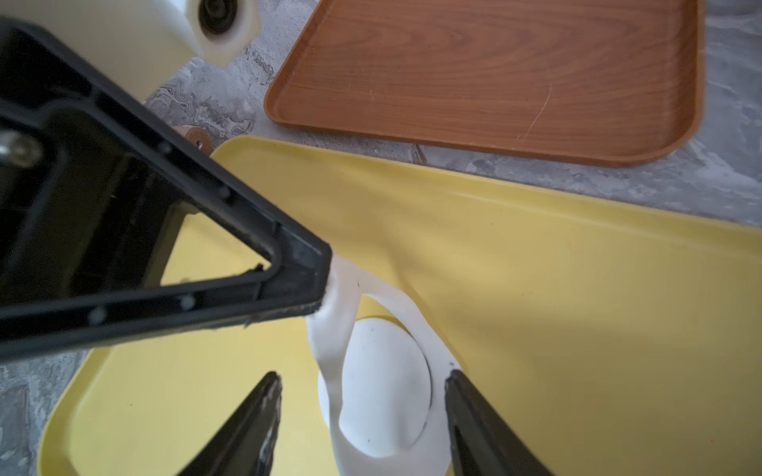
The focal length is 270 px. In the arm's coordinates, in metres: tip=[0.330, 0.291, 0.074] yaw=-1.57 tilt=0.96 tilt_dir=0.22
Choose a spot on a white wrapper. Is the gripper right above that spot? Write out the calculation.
White wrapper: pixel (383, 382)
Spot straight below the gripper: (399, 383)
Offset right in the image ≈ -0.009 m
Offset up in the image ≈ 0.000 m
Image right, in the arm's axes = (cos(yaw), sin(yaw)) = (cos(-1.57), sin(-1.57)) = (0.001, -1.000)
Image up, in the arm's axes = (-sin(yaw), cos(yaw)) = (1.000, 0.001)
Move = offset right * image right + offset up * image up = -0.009 * (0.001, -1.000) + 0.000 * (1.000, 0.001) = (0.000, 0.009) m
New position = tip + move = (0.330, 0.291) + (0.000, 0.009) = (0.330, 0.300) m
Distance to move = sqrt(0.000^2 + 0.009^2) = 0.009 m
Lined up (within 0.02 m)? 0.009 < 0.02, so yes
